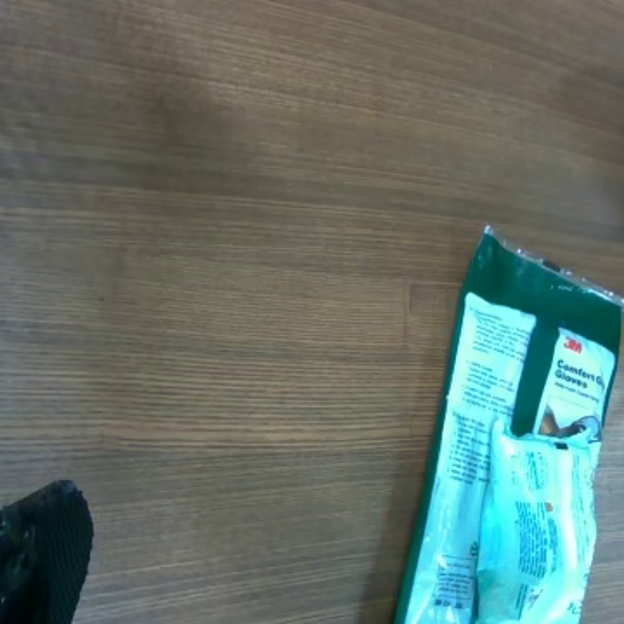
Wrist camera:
[INFO] fingertip plane to the packet @ (526, 302): 0.27 m
[INFO] gripper lateral delta to the packet @ (526, 302): 0.09 m to the right
